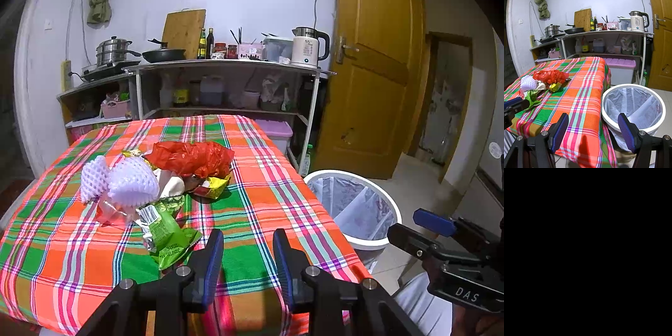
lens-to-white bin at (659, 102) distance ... 26.5 centimeters
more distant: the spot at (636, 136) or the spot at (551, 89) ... The spot at (551, 89)
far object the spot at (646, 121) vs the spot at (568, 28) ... The spot at (568, 28)
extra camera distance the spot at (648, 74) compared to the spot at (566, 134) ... 83.1 centimeters
